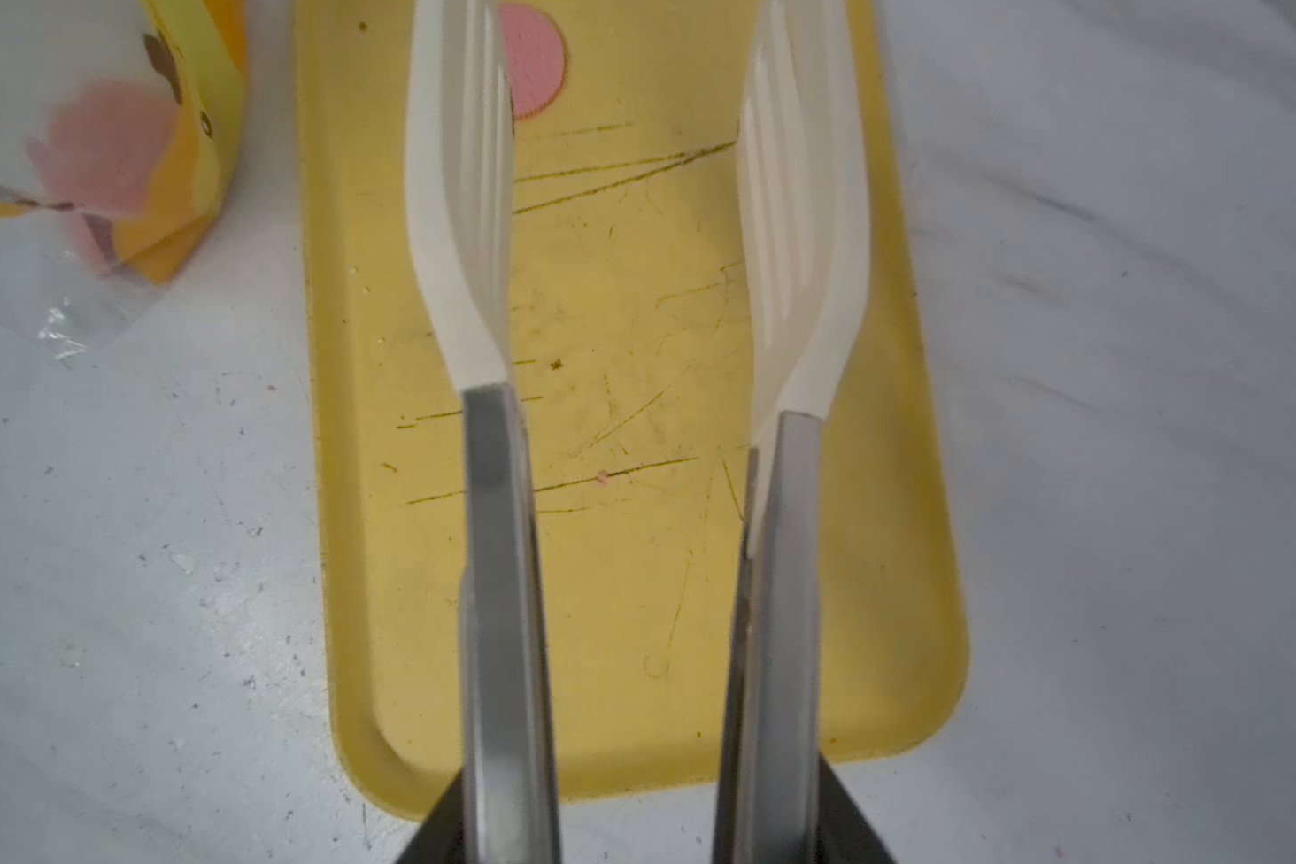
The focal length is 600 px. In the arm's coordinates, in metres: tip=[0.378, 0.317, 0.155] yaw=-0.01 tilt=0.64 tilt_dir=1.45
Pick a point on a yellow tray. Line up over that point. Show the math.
Yellow tray: pixel (628, 638)
Spot straight below the gripper: (617, 647)
Gap right in the picture ≈ 0.004 m
Gap up in the picture ≈ 0.003 m
Picture right, in the arm's axes = (cos(yaw), sin(yaw)) = (cos(-0.01), sin(-0.01)) = (1.000, -0.010)
Picture up, in the arm's axes = (-sin(yaw), cos(yaw)) = (0.010, 1.000)
Move = gap right × picture right + gap up × picture up = 0.004 × (1.000, -0.010) + 0.003 × (0.010, 1.000) = (0.004, 0.003) m
Goal = tip + move = (0.378, 0.317) + (0.004, 0.003) = (0.382, 0.320) m
Distance to move = √(0.004² + 0.003²) = 0.005 m
Lined up already (within 0.02 m)? 0.005 < 0.02, so yes
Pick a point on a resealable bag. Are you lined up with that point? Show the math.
Resealable bag: pixel (92, 151)
Spot straight below the gripper: (617, 647)
Gap right in the picture ≈ -0.150 m
Gap up in the picture ≈ 0.134 m
Picture right, in the arm's axes = (cos(yaw), sin(yaw)) = (cos(-0.01), sin(-0.01)) = (1.000, -0.010)
Picture up, in the arm's axes = (-sin(yaw), cos(yaw)) = (0.010, 1.000)
Move = gap right × picture right + gap up × picture up = -0.150 × (1.000, -0.010) + 0.134 × (0.010, 1.000) = (-0.149, 0.136) m
Goal = tip + move = (0.378, 0.317) + (-0.149, 0.136) = (0.229, 0.453) m
Distance to move = √((-0.149)² + 0.136²) = 0.202 m
Lined up (within 0.02 m)? 0.202 ≥ 0.02, so no
